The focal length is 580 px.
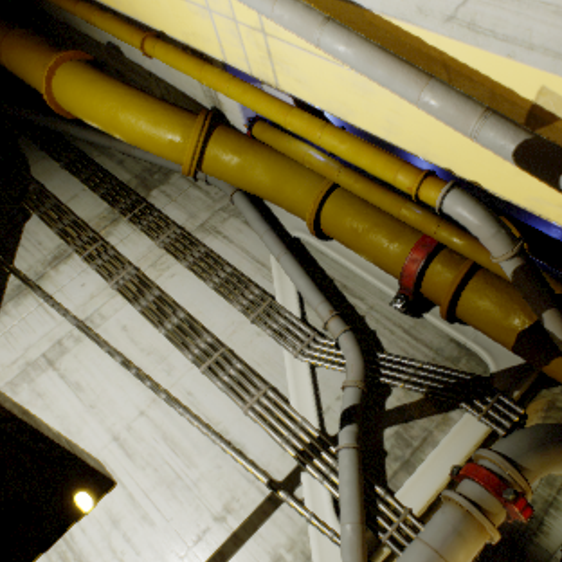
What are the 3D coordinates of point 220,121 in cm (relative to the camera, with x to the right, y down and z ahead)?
(-85, -228, 852)

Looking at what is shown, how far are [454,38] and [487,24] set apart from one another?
0.33 m

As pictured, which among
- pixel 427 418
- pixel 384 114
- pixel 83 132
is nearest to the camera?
pixel 384 114

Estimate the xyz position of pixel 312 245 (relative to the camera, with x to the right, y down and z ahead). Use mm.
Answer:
(467, -487, 8250)

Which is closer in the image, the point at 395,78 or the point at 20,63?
the point at 395,78

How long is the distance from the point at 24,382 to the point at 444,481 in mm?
5620

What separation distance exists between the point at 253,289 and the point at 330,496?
9.80ft

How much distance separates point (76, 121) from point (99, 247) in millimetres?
3648

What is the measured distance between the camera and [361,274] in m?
7.69

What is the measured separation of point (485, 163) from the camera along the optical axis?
194 inches

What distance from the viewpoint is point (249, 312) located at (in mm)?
7623

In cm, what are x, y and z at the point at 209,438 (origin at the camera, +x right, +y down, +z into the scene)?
(-82, 185, 670)

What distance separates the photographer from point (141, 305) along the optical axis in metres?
8.30

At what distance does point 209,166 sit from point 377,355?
3508 millimetres

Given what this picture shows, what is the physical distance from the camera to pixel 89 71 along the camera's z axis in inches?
326

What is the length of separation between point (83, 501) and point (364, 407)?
3972 millimetres

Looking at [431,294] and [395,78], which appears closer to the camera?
[395,78]

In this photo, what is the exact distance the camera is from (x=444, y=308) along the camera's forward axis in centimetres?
642

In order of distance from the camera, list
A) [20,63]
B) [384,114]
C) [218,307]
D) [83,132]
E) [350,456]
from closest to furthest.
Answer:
[384,114] → [350,456] → [218,307] → [20,63] → [83,132]

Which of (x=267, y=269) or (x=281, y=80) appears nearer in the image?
(x=281, y=80)

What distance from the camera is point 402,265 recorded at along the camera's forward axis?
268 inches

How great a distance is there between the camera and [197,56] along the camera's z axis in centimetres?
770

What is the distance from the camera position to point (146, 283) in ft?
27.3
